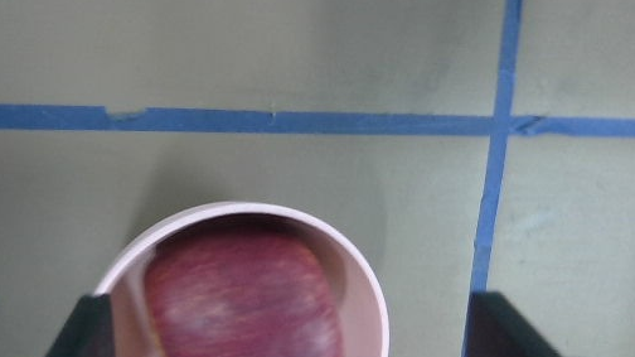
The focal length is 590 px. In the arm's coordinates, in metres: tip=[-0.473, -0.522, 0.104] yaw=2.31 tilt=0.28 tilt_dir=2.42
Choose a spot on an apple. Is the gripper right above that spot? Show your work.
Apple: at (240, 300)
Spot straight below the gripper: (239, 255)
Error right in the image ~ -0.003 m
Error up in the image ~ -0.014 m
Image right, in the arm's axes = (cos(yaw), sin(yaw)) = (cos(2.31), sin(2.31)) = (-0.674, 0.739)
Image up, in the arm's axes = (-sin(yaw), cos(yaw)) = (-0.739, -0.674)
Move = error right * image right + error up * image up = -0.003 * (-0.674, 0.739) + (-0.014) * (-0.739, -0.674) = (0.012, 0.007) m
New position = tip + move = (-0.473, -0.522) + (0.012, 0.007) = (-0.461, -0.515) m
Length of the move = sqrt(0.012**2 + 0.007**2) = 0.014 m
Lined up (within 0.02 m)? 0.014 < 0.02, so yes
